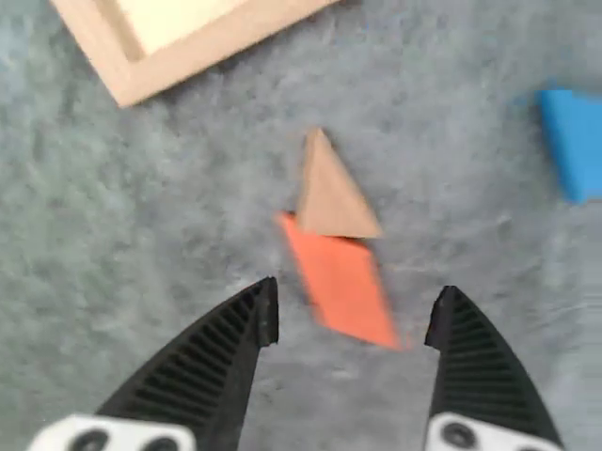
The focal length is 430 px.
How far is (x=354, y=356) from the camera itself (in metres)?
0.190

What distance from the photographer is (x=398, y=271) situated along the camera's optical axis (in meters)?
0.175

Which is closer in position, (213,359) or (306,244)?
(213,359)

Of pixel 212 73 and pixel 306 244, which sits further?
pixel 306 244

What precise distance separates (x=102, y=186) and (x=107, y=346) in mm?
68

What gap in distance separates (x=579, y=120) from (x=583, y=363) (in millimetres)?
132

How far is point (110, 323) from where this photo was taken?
16.9 cm

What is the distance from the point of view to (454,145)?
6.09 inches

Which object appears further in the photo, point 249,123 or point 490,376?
point 249,123

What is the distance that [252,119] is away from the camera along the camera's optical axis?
5.65 inches

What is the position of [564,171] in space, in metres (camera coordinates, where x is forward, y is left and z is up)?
(0.156, -0.097, 0.018)

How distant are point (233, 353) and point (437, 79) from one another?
110 mm

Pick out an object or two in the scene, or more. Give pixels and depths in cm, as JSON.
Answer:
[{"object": "orange parallelogram", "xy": [340, 279], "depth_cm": 16.5}, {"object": "tan triangle", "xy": [331, 193], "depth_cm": 14.7}]

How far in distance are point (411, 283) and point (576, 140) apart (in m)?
0.079

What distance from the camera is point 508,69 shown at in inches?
5.74

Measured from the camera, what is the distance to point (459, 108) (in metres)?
0.149

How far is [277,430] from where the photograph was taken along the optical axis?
8.03 inches

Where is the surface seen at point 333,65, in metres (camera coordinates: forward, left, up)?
(0.139, -0.012, 0.050)
